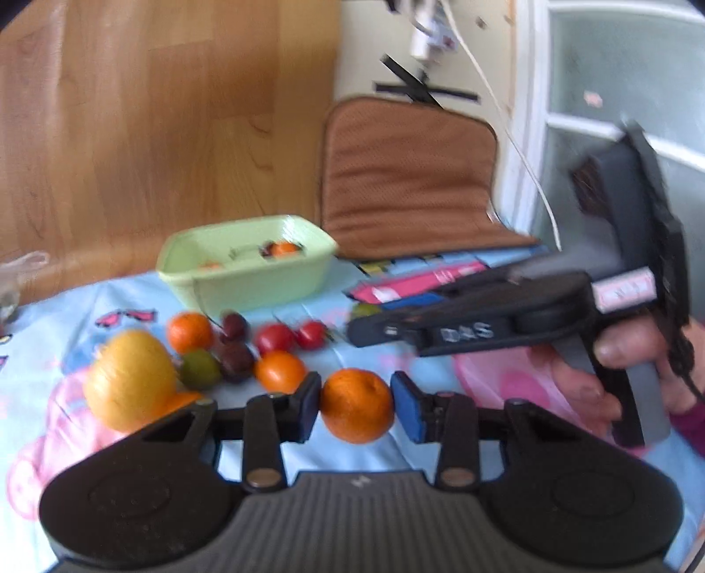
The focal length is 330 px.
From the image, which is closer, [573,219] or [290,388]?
[290,388]

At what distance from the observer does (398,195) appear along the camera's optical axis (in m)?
0.538

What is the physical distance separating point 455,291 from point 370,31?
466 mm

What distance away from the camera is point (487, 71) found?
512mm

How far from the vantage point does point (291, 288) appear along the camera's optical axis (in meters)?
0.302

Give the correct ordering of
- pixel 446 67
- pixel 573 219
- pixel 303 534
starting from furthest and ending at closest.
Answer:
pixel 573 219 → pixel 446 67 → pixel 303 534

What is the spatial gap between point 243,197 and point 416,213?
0.296m

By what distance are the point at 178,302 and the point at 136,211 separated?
7.89 inches

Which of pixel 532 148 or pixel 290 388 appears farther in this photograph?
pixel 532 148

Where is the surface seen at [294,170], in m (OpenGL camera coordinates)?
(-0.102, 0.202, -0.466)

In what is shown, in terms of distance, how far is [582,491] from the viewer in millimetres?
47

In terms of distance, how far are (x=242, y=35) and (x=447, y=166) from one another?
41.3 cm

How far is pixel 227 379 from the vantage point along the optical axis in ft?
0.675

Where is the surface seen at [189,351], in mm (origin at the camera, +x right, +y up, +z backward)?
(-118, -33, -202)

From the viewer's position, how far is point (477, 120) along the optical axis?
21.30 inches

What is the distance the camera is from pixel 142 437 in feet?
0.224

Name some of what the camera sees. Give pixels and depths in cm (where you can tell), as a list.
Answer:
- orange mandarin [357,404]: 12.9 cm
- pale green basket [247,260]

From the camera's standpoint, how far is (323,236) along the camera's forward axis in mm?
338
